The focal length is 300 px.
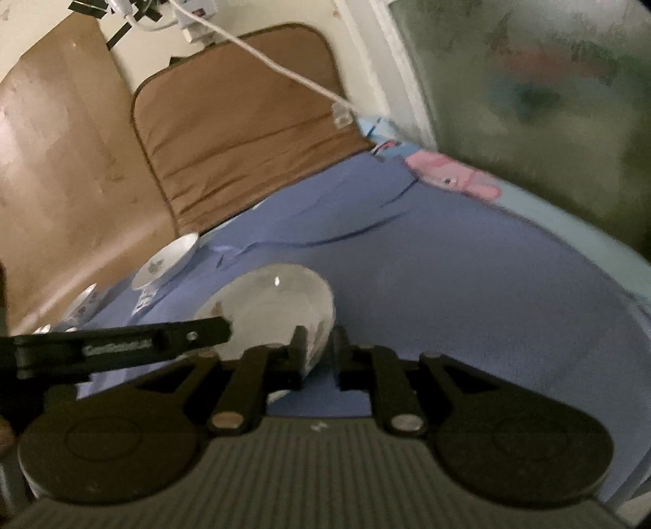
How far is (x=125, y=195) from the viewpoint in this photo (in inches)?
18.21

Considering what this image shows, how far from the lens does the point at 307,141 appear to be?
0.510 metres

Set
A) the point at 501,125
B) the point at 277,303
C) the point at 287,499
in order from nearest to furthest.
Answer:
the point at 287,499, the point at 277,303, the point at 501,125

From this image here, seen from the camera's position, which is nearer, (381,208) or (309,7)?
(381,208)

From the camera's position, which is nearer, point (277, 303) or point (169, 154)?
point (277, 303)

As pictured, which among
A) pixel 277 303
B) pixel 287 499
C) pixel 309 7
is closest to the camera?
pixel 287 499

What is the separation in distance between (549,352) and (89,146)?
0.655 metres

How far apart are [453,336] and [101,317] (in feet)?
1.530

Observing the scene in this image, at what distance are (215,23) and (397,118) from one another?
15.12 inches

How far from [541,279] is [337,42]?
0.521 meters

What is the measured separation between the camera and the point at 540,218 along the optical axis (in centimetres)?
21.1

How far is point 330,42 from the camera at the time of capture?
448mm

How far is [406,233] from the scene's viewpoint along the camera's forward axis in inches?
10.23

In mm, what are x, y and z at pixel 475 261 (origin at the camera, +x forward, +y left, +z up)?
(208, -117, 2)

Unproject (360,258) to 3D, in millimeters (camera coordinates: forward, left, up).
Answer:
(259, -34, 6)

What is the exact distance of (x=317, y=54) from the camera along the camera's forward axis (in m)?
0.444

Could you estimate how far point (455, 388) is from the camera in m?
0.066

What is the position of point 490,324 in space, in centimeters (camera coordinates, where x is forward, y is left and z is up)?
(16.9, -10.8, -3.8)

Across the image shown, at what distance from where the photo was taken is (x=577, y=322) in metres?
0.138

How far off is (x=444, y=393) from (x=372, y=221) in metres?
0.234

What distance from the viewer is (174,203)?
493 millimetres

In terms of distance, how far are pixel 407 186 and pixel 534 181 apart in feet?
0.782

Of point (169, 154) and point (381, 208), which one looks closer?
point (381, 208)
